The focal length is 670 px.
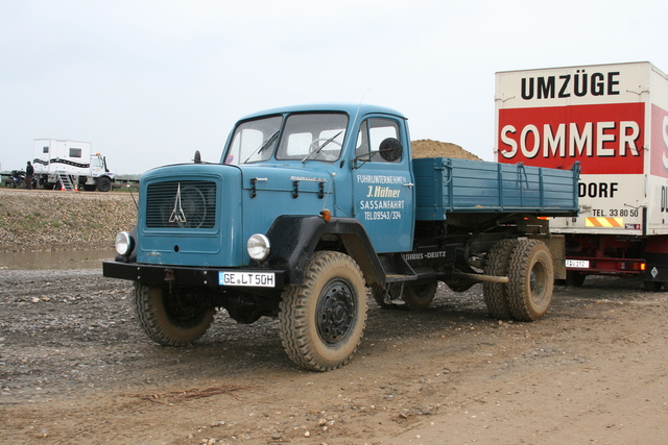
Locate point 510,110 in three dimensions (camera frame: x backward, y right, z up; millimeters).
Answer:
(-11789, 3103, 1959)

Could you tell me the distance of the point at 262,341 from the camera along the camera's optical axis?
24.7 ft

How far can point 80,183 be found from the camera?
3906 cm

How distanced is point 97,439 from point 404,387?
244cm

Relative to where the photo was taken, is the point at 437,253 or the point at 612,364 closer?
the point at 612,364

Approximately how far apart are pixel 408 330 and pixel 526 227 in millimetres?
2893

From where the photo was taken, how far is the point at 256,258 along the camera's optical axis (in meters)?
5.77

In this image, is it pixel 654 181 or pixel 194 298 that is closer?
pixel 194 298

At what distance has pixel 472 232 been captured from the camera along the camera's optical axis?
9461 mm

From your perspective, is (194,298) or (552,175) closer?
(194,298)

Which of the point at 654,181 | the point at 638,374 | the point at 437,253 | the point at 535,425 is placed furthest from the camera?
the point at 654,181

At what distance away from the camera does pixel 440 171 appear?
7.70m

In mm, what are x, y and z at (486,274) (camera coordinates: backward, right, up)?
(-9031, 2055, -701)

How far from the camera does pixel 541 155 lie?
11695 mm

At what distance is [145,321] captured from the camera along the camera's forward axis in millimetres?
6875

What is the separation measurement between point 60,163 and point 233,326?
3279 centimetres

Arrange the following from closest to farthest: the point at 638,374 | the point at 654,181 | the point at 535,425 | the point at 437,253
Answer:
the point at 535,425, the point at 638,374, the point at 437,253, the point at 654,181

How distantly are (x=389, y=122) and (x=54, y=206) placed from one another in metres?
21.7

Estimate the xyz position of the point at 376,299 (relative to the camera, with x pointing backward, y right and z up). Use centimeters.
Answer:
(-966, 61, -111)

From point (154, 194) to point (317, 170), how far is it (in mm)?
1594

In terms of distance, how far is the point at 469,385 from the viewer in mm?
5621

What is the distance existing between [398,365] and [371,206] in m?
1.70

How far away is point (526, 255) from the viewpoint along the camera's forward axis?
9.05 m
